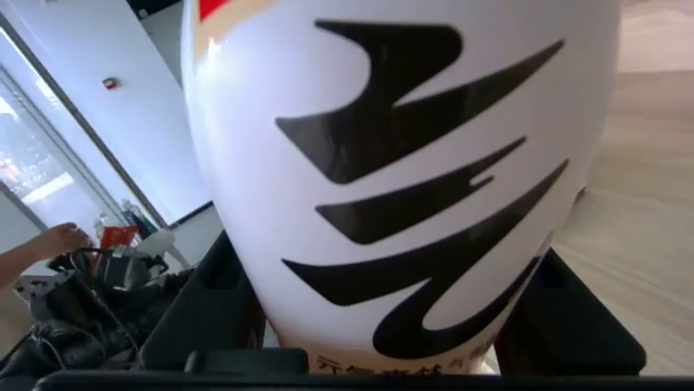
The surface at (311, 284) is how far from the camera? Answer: 2.5 inches
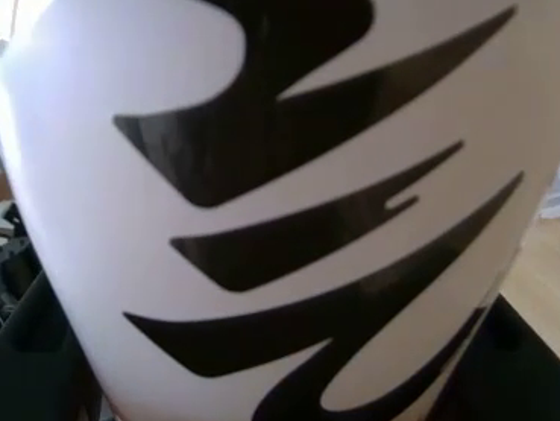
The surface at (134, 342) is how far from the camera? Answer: 2.5 inches
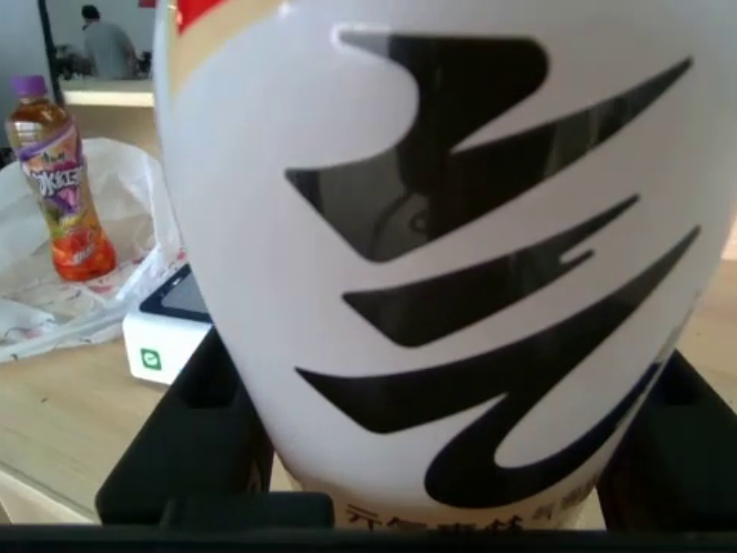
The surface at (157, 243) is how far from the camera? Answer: 20.9 inches
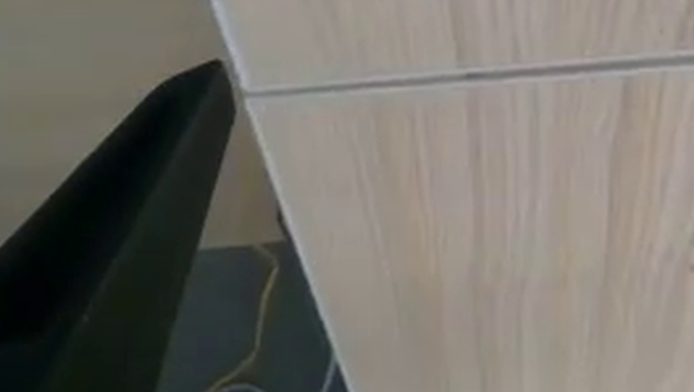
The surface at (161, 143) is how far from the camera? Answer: 4.3 inches
